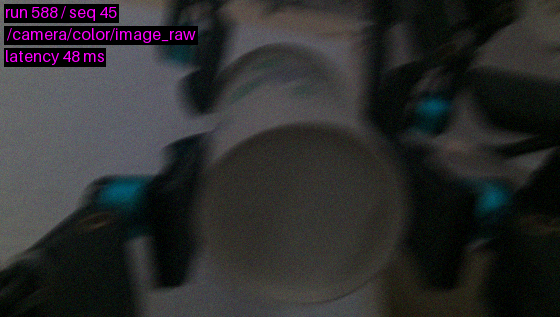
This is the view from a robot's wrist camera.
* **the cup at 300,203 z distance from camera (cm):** 8
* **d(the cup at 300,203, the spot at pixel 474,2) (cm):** 11
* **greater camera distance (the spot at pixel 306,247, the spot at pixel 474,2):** spot at pixel 474,2
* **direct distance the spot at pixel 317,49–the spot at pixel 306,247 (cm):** 39
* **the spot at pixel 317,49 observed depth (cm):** 44
